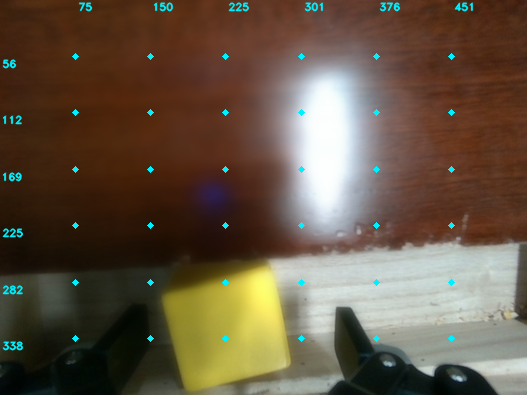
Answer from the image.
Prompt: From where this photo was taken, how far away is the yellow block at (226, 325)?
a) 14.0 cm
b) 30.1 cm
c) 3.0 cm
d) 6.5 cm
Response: a) 14.0 cm

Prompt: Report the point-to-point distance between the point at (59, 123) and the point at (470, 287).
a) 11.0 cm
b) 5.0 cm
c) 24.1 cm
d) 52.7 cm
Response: c) 24.1 cm

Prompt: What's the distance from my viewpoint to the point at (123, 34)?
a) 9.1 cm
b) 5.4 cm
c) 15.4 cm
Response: a) 9.1 cm

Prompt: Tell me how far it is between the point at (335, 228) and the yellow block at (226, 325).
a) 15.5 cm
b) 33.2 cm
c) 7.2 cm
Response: c) 7.2 cm

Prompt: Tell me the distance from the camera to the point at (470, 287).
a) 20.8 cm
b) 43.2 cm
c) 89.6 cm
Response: a) 20.8 cm

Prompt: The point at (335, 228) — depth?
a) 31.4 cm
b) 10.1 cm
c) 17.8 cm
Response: b) 10.1 cm

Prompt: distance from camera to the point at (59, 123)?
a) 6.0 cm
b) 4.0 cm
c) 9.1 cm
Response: c) 9.1 cm

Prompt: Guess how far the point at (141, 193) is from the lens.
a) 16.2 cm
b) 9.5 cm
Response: b) 9.5 cm

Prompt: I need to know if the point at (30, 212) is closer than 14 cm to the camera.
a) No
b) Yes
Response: b) Yes

